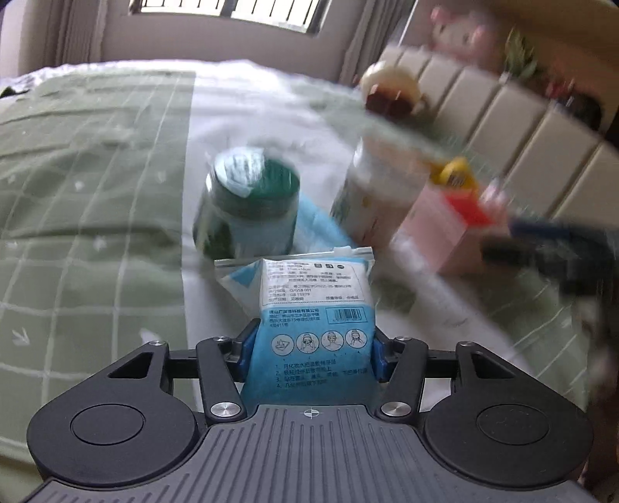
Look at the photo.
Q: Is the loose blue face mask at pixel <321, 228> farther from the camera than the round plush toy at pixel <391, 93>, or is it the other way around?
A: round plush toy
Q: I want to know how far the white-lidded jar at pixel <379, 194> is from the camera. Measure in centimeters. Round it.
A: 24
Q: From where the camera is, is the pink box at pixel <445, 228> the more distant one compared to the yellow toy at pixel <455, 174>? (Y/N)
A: N
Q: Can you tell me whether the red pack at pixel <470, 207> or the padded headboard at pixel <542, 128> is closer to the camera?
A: red pack
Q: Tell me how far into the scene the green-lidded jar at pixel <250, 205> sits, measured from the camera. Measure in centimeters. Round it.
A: 18
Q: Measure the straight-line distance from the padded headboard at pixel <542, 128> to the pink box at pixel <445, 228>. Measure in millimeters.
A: 634
